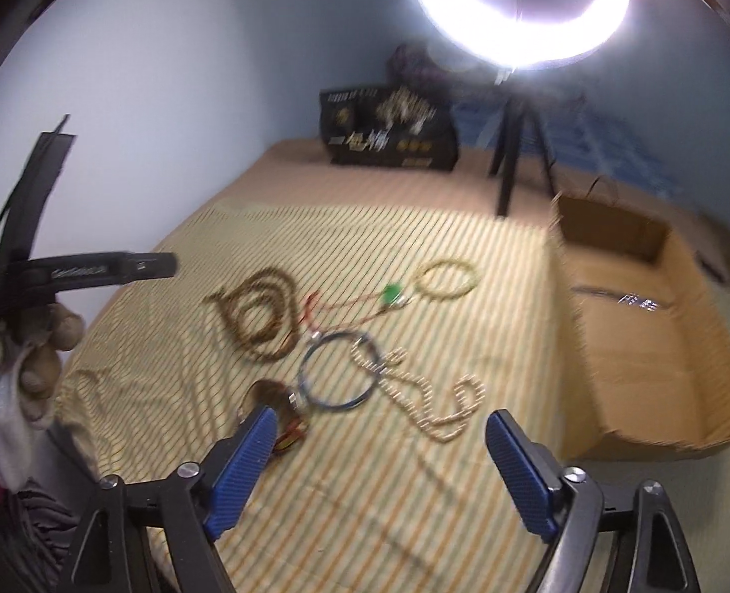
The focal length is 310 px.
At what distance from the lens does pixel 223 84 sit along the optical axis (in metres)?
0.49

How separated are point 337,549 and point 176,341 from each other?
277mm

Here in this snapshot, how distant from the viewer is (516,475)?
0.07 m

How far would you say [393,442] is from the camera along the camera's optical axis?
0.640 ft

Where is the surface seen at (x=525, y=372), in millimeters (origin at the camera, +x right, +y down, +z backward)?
(125, 57, -210)

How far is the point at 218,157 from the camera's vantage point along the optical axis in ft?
1.84

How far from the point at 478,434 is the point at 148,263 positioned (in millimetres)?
256

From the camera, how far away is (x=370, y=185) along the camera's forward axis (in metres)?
0.46

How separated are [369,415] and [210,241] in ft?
1.22

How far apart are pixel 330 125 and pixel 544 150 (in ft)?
1.18

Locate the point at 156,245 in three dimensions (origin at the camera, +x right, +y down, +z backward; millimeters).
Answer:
(-407, -109, -494)

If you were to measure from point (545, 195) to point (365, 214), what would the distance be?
27.6 centimetres

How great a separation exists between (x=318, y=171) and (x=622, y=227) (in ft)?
1.64

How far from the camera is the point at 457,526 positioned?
0.15 meters

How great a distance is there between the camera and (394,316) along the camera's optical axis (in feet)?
0.89

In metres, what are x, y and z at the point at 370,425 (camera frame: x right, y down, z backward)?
(0.004, 0.092, -0.207)

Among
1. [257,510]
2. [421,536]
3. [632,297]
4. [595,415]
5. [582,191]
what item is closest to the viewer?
[595,415]

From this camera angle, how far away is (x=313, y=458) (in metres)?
0.20

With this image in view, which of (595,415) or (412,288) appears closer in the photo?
(595,415)

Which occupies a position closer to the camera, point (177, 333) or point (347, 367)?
point (347, 367)

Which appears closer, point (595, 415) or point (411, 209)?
point (595, 415)

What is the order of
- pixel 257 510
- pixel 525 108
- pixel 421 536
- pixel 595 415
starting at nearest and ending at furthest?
pixel 595 415 < pixel 421 536 < pixel 257 510 < pixel 525 108

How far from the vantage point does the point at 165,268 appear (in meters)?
0.19
